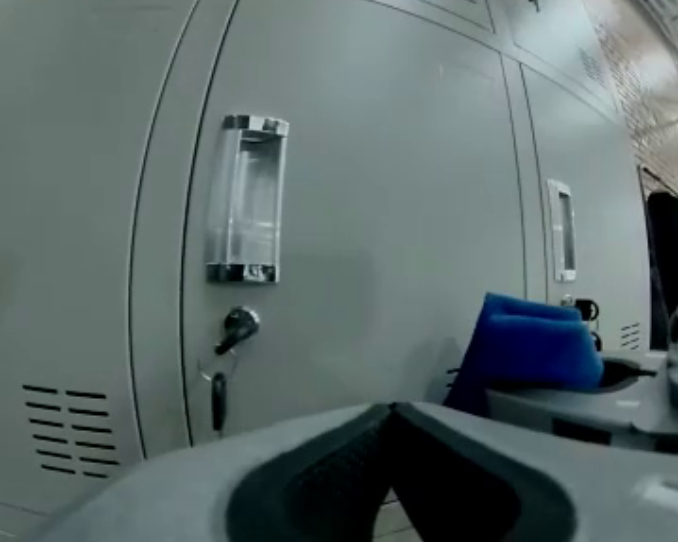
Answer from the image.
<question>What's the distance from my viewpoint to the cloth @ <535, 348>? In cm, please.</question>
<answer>13.1 cm</answer>
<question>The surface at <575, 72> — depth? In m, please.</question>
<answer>0.270 m</answer>
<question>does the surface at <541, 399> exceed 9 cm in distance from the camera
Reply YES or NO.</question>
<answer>YES</answer>
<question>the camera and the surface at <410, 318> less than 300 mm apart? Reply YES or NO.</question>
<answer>YES</answer>
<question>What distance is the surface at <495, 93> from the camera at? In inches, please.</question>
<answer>8.9 in</answer>
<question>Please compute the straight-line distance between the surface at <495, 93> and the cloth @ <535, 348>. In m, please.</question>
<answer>0.244 m</answer>
